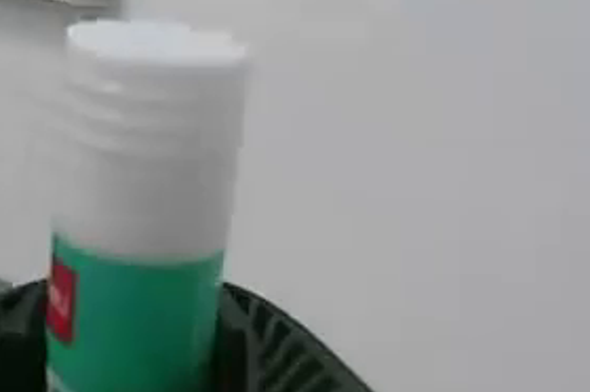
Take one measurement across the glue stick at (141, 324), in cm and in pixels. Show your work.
Actual size ≈ 2.0 cm
Edges: (47, 316), (212, 331)
Size in the image = √((212 - 47)² + (331 - 316)²) = 166 px
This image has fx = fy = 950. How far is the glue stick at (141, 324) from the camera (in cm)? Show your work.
Distance = focal length · actual size / size in the image = 950 · 2.0 / 166 = 11.4 cm
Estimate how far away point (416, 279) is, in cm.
49.7
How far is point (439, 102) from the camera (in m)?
0.479
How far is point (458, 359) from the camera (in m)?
0.485
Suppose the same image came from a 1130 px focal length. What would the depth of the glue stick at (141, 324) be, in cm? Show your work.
Distance = focal length · actual size / size in the image = 1130 · 2.0 / 166 = 13.6 cm
